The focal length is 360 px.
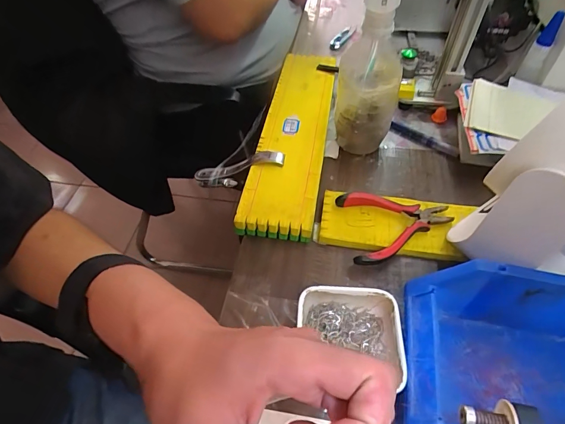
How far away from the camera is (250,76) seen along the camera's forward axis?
0.714 m

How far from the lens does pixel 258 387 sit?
5.80 inches

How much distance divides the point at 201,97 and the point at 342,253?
44.4 centimetres

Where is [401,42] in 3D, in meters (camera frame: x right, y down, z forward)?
(0.205, -0.291, 0.622)

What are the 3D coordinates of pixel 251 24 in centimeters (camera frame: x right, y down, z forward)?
(-5.3, -32.3, 62.3)

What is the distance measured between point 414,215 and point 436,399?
0.597ft

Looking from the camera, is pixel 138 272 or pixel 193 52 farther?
pixel 193 52

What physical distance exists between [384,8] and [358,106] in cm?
9.7

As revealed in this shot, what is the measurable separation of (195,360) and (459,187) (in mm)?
366

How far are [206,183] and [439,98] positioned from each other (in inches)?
13.14

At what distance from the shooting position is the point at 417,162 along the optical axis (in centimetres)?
45.0

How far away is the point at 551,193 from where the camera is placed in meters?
0.235

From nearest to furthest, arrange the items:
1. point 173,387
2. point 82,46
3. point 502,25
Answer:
1. point 173,387
2. point 502,25
3. point 82,46

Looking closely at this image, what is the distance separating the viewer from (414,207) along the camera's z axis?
1.216 ft

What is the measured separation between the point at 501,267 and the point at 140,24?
0.676m

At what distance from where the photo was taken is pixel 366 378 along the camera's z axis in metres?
0.136

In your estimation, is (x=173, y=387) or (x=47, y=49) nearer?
(x=173, y=387)

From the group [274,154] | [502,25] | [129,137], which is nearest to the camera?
[274,154]

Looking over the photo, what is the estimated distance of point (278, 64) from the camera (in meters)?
0.673

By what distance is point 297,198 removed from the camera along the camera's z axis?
0.379 m

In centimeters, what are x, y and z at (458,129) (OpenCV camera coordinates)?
(22.6, -10.5, 46.3)

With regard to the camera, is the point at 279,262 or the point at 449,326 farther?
the point at 279,262

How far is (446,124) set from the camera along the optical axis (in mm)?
487
